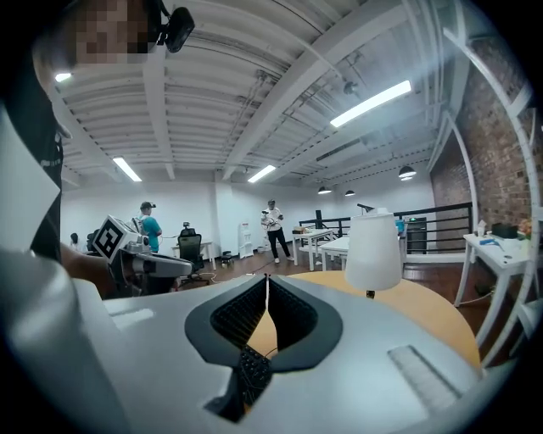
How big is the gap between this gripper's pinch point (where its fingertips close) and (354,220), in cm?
30.0

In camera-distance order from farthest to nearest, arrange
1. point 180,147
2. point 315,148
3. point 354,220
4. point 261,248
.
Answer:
point 261,248 → point 315,148 → point 180,147 → point 354,220

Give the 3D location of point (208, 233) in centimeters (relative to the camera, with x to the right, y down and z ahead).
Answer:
(-190.4, 66.4, 374.2)

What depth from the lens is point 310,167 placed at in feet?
14.71

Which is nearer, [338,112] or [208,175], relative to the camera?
[338,112]

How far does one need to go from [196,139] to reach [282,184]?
144.20 inches

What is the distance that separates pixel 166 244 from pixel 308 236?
12.315ft

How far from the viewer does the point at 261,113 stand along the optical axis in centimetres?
165.7

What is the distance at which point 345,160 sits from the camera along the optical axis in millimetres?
3842

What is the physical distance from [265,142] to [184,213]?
300.1 cm

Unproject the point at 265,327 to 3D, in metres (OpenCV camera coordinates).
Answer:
(-0.016, 0.434, 0.384)

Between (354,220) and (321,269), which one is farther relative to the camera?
(321,269)

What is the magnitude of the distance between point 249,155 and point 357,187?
4.44 m

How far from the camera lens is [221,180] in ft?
13.11

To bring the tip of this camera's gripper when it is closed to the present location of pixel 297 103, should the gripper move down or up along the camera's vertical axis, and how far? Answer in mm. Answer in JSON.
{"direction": "up", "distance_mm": 1833}

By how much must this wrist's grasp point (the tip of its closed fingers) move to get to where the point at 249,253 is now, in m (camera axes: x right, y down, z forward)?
(-0.644, 1.305, 4.013)

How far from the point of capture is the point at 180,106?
138.4 cm

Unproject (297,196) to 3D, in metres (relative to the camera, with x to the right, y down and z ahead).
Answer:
(1.223, -0.705, 5.507)

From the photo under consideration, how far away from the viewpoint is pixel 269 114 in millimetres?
1553

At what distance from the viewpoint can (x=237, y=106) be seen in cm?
168.0

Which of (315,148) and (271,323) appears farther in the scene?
(315,148)

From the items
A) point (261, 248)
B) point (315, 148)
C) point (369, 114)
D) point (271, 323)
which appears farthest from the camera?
point (261, 248)

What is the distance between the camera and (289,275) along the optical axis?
235.0 cm

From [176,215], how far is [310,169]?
4.89 m

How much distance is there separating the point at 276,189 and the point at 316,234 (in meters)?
3.01

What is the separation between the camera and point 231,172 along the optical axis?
3.57m

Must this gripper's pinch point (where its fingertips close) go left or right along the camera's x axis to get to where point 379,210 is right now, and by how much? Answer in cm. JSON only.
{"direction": "right", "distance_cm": 168.5}
